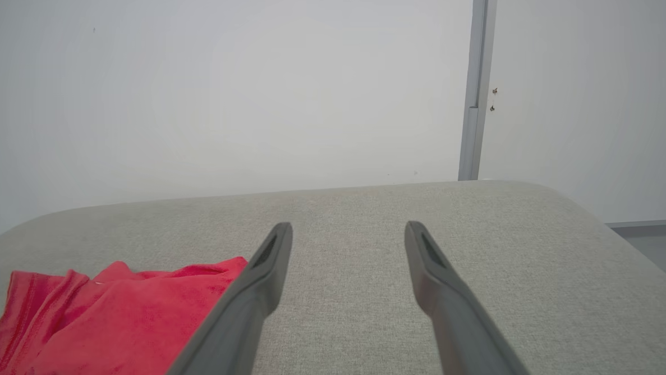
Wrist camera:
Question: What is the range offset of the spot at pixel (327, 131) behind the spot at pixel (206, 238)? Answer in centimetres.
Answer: about 26.0 cm

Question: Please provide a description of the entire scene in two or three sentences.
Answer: A crumpled piece of red fabric lies at the lower left on a broad, grey, textured surface. Two grey gripper fingers extend into view from the bottom edge. Behind the surface are plain, pale panels separated by a grey vertical strip.

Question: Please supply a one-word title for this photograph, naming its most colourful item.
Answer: Fabric

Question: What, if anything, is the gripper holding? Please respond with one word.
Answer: Nothing

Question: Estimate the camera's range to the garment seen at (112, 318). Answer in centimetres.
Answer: about 21.6 cm

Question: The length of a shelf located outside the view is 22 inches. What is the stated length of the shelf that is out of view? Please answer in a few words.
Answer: 22 inches

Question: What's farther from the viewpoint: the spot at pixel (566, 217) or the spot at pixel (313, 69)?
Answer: the spot at pixel (313, 69)

